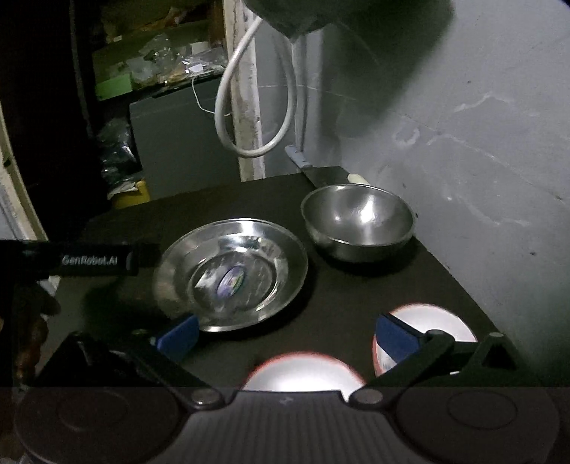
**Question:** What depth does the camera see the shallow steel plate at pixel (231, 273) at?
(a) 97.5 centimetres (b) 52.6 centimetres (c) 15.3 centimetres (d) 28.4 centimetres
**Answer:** (d) 28.4 centimetres

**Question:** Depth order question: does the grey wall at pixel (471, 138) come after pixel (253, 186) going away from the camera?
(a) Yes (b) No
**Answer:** (b) No

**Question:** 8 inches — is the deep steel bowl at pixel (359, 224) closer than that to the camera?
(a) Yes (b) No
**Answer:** (b) No

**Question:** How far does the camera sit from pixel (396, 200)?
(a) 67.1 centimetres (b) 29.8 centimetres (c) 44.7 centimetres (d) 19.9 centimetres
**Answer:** (b) 29.8 centimetres

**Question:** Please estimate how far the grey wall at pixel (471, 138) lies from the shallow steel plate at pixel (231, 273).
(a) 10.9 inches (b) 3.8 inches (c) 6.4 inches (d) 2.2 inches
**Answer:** (a) 10.9 inches

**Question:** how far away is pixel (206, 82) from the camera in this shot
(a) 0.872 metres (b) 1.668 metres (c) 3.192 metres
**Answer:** (a) 0.872 metres

